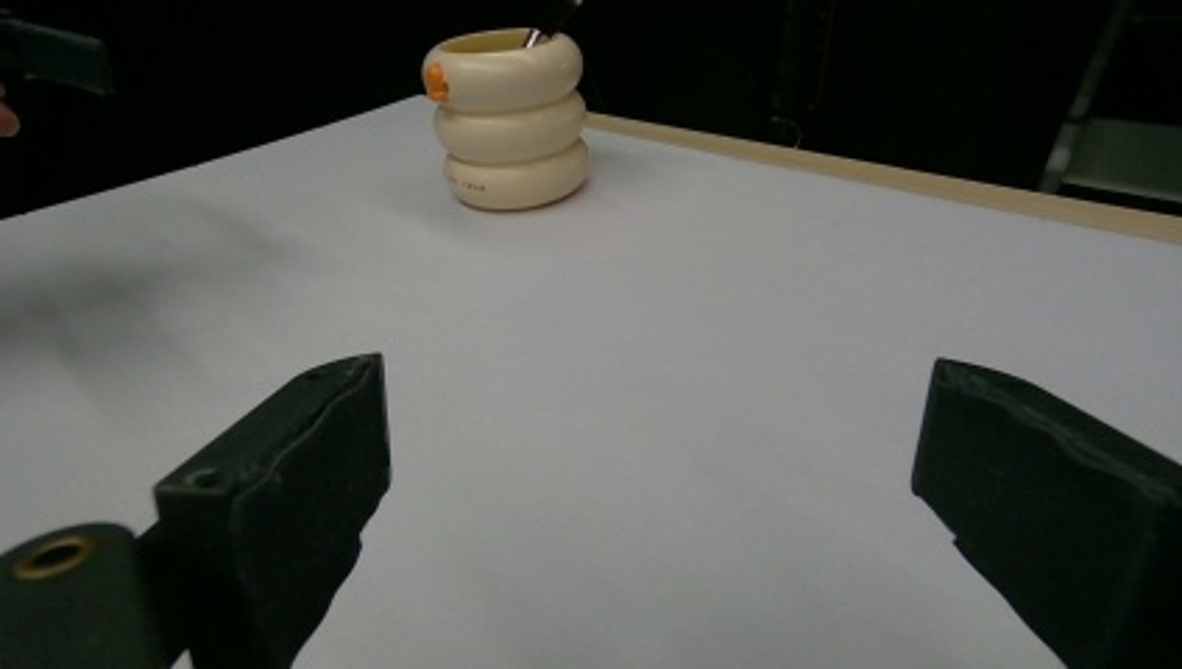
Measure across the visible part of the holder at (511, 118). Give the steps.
Actual size ≈ 9.8 cm
Edge pixels: (435, 130), (584, 109)
Size in pixels = √((584 − 435)² + (130 − 109)²) = 150 px
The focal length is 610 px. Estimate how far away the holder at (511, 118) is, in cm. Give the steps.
Depth = focal length × actual size ÷ size in pixels = 610 × 9.8 ÷ 150 = 39.9 cm
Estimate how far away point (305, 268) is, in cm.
36.5
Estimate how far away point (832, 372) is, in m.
0.25
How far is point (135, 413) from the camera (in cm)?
26.6
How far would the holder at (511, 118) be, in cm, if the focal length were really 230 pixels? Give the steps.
Depth = focal length × actual size ÷ size in pixels = 230 × 9.8 ÷ 150 = 15.0 cm
